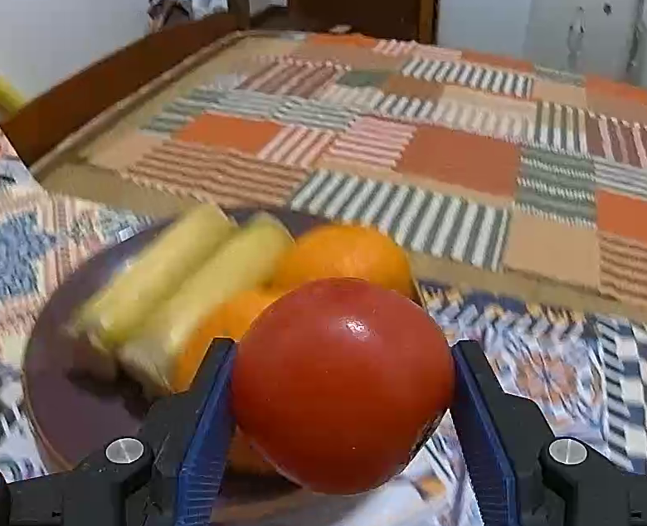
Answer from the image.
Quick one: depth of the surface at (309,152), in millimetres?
Maybe 784 millimetres.
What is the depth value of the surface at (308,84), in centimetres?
100.1 centimetres.
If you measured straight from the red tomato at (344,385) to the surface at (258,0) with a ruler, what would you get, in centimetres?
Somewhere around 290.4 centimetres.
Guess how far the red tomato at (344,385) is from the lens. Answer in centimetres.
Estimated at 9.2 centimetres.
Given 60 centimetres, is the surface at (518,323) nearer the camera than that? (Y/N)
Y
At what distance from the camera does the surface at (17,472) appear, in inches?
Approximately 7.6 inches.
